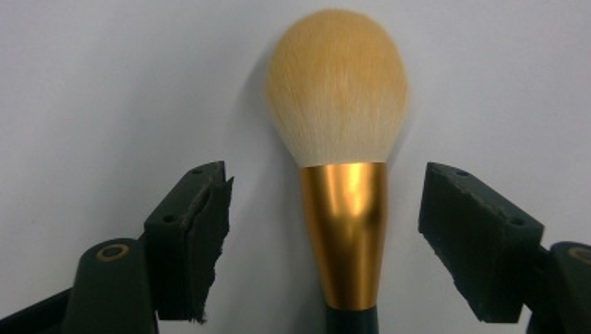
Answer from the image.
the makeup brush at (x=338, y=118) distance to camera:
100mm.
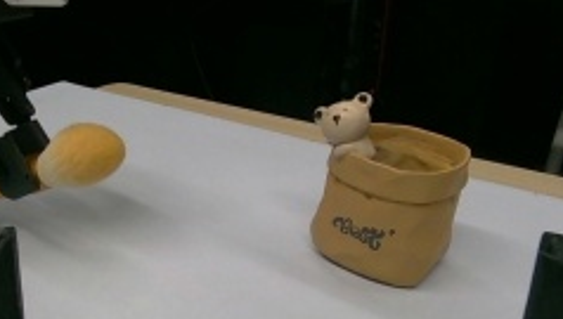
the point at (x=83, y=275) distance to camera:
306mm.
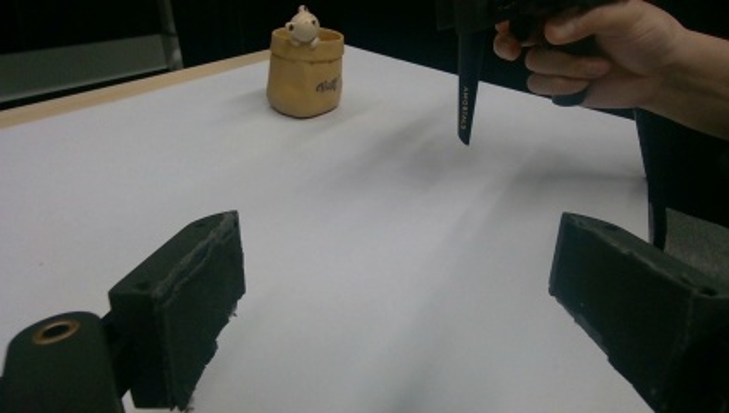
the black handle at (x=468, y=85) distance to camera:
253mm.
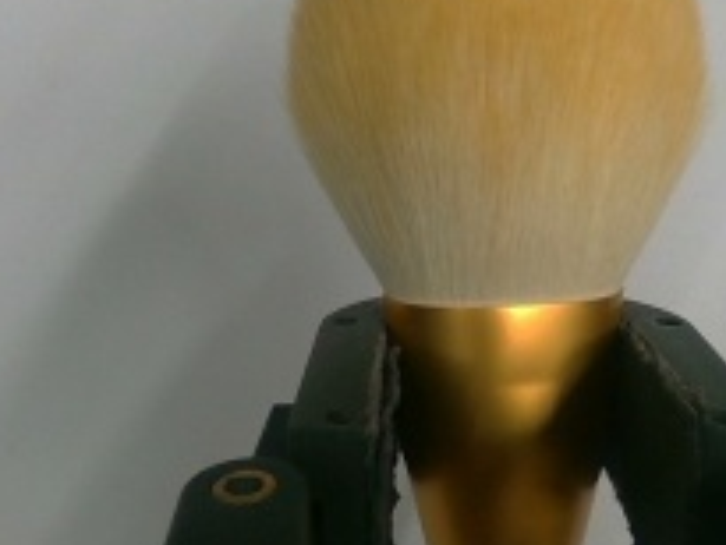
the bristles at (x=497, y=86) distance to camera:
67mm.
